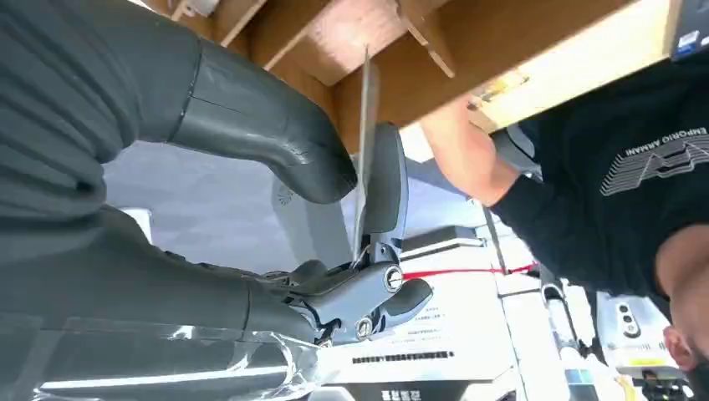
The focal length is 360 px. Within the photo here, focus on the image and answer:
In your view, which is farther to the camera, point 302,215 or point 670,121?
point 302,215

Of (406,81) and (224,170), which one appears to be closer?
(406,81)

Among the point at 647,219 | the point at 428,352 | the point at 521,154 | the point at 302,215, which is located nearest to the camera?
the point at 647,219

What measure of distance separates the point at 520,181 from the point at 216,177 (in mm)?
2169

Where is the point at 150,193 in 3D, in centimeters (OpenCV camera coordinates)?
(-142.8, -6.7, 250.5)

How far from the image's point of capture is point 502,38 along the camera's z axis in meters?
0.21

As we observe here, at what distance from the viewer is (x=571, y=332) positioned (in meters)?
1.69

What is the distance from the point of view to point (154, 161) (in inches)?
83.21

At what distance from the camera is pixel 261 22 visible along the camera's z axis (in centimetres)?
19.9

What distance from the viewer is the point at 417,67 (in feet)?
0.78

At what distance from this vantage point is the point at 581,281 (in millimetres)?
654

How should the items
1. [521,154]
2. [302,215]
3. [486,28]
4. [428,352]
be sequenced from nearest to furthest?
[486,28]
[521,154]
[302,215]
[428,352]

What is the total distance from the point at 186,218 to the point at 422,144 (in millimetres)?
2911

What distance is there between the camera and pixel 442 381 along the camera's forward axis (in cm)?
502.6

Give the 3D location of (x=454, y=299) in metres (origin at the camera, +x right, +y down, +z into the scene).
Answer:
(1.400, 1.363, 5.099)

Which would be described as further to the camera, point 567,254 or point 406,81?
point 567,254

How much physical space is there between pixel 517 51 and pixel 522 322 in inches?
221.38

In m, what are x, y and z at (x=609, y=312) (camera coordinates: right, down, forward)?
(1.109, 0.477, 1.564)

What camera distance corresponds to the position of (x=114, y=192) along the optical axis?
7.869 ft

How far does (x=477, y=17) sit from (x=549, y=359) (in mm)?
5604

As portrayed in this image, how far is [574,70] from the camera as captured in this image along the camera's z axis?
0.47m

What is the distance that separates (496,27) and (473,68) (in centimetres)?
2.6

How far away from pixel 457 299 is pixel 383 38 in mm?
5237
